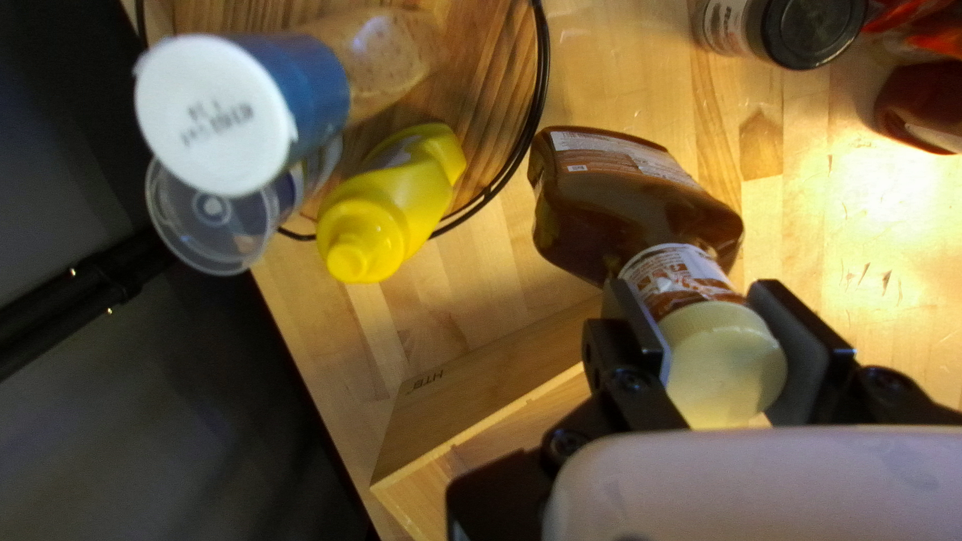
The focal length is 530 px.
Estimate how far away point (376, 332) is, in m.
0.453
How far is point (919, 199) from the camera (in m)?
0.371
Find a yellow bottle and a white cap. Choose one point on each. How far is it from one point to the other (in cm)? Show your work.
Yellow bottle: pixel (382, 211), depth ≈ 23.2 cm
White cap: pixel (218, 128), depth ≈ 14.2 cm
Difference across the image ≈ 3.0 cm
Depth difference = 23.2 − 14.2 = 9.0 cm
Total distance = √(difference across the image² + depth difference²) = √(3.0² + 9.0²) = 9.5 cm
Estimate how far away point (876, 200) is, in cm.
37.4
